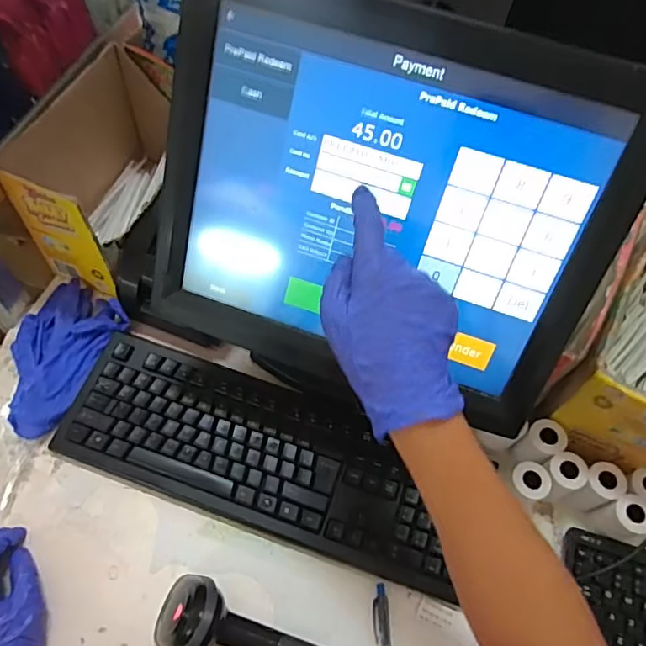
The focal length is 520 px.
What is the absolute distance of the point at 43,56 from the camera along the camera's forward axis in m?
0.575

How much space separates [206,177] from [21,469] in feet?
1.168

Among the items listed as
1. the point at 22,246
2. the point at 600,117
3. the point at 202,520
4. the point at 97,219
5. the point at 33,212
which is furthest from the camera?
the point at 22,246

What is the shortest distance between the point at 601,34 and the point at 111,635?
0.758 m

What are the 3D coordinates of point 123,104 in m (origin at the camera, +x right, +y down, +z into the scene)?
(-0.256, -0.273, 0.700)

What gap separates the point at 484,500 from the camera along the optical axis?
325mm

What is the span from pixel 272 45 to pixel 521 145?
196 mm

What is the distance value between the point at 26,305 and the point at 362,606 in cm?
52.4

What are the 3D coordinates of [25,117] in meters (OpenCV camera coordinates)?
(-0.310, -0.209, 0.567)

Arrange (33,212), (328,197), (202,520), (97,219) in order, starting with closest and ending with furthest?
(328,197)
(202,520)
(33,212)
(97,219)

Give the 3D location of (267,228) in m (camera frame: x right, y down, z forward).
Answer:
(-0.047, -0.077, 0.457)

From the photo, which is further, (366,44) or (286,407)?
(286,407)

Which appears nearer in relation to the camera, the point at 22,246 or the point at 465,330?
the point at 465,330

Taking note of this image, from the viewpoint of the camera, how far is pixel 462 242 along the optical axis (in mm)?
421

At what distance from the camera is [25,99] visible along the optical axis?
0.564 metres

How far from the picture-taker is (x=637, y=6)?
21.32 inches

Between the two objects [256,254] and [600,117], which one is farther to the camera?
[256,254]

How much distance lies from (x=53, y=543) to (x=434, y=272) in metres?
0.441

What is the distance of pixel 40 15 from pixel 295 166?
35.0cm

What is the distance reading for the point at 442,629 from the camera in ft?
1.553

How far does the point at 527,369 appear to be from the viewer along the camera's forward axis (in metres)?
0.434

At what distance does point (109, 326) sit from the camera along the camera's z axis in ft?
1.986

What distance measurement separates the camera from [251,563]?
1.622 feet
